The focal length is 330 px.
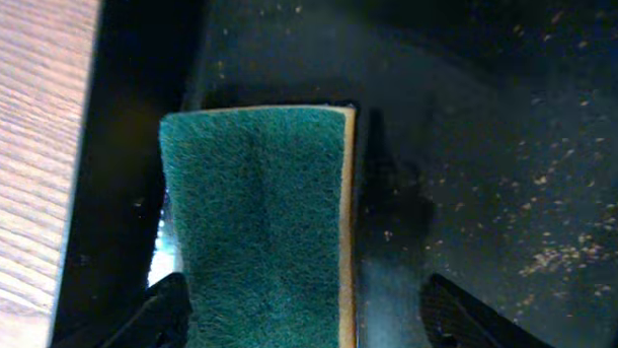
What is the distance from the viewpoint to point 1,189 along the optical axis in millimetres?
134

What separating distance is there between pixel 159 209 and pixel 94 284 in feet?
0.107

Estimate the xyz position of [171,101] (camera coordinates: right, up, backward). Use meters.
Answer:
(-0.048, 0.025, -0.113)

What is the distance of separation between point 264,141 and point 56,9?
0.103 meters

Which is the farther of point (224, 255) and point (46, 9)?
point (46, 9)

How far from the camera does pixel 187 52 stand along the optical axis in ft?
0.375

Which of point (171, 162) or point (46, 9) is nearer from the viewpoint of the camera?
point (171, 162)

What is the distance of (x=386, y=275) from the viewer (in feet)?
0.401

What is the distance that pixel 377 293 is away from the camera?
0.404 feet

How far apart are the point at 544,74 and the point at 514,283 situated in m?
0.073

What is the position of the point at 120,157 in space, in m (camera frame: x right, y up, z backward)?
(-0.056, 0.005, -0.097)

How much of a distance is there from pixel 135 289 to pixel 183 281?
3.9 centimetres

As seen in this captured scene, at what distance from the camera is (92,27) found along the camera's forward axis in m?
0.123

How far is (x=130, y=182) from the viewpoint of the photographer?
0.341 feet

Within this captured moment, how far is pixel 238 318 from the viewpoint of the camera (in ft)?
0.331

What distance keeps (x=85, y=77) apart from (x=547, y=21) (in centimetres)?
16.7

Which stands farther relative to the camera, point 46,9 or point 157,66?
point 46,9

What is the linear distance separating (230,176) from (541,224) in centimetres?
10.8

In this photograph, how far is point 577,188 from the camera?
0.371 ft

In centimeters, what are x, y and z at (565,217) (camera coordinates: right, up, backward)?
(8.9, -1.5, -11.4)

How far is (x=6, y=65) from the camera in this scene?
128 mm
